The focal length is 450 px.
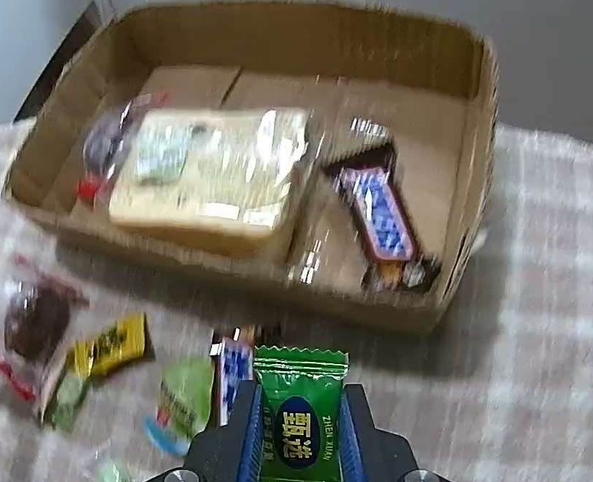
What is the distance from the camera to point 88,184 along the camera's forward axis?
0.842ft

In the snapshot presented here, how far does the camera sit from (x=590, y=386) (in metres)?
0.18

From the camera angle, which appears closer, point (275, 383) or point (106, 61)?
point (275, 383)

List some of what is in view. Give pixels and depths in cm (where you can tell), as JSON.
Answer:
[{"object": "open brown cardboard box", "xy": [474, 130]}, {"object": "light green round-topped packet", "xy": [188, 394], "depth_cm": 19.7}, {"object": "yellow sachet", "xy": [112, 347], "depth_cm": 22.9}, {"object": "dark blue oval label", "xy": [300, 434], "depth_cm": 11.0}, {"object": "blue-labelled chocolate bar", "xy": [233, 373]}, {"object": "dark wrapped snack", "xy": [108, 145], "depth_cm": 25.0}]

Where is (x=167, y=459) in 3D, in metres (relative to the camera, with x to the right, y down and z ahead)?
(-0.068, 0.112, 0.205)

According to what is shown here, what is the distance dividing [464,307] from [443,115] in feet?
0.40

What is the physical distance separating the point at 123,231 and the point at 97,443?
120 mm

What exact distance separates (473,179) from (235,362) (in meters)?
0.14

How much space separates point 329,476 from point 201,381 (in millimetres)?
103

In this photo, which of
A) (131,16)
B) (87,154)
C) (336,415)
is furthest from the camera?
(131,16)

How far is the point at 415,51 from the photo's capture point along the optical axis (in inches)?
9.72

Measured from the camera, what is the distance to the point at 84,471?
0.21 meters

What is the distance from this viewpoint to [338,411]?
0.11 meters

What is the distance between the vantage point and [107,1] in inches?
26.98

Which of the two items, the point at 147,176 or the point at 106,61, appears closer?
the point at 147,176

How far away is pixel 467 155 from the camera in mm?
234

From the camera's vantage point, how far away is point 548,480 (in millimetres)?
169

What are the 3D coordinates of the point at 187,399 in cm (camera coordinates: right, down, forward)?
(-5.2, 7.4, 19.6)
